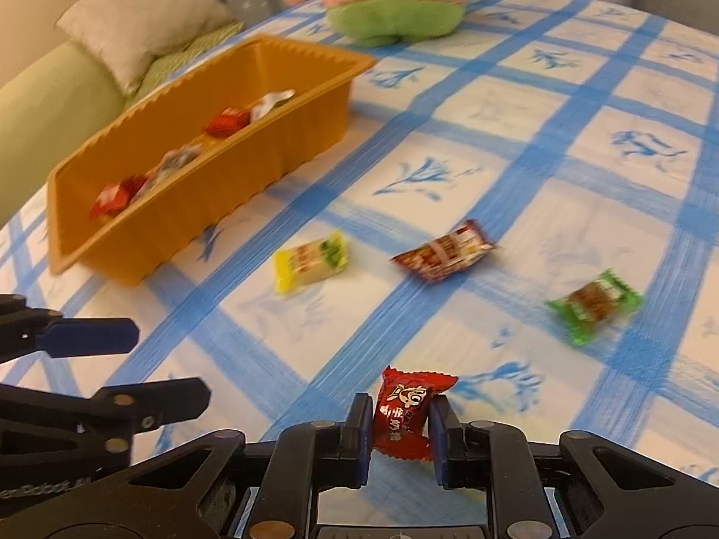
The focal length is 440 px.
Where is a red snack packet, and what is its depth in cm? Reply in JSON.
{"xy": [409, 412], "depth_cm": 13.5}
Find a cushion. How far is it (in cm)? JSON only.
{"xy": [143, 20], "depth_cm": 90.2}
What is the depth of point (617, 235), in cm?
23.1
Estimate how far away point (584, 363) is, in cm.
19.0
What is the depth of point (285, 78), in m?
0.38
